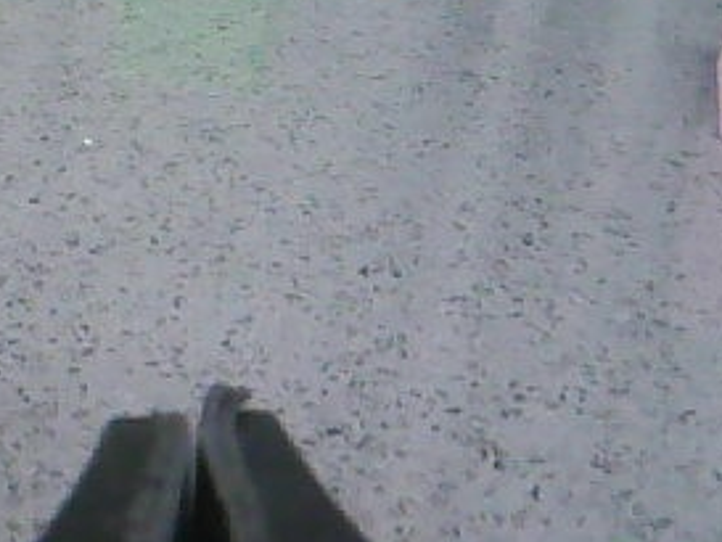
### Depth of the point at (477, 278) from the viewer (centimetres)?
Around 29.2 cm

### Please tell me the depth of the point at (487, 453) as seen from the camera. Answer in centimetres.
Around 23.9 cm

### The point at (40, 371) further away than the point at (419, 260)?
No

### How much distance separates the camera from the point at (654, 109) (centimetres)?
Around 39.2 cm

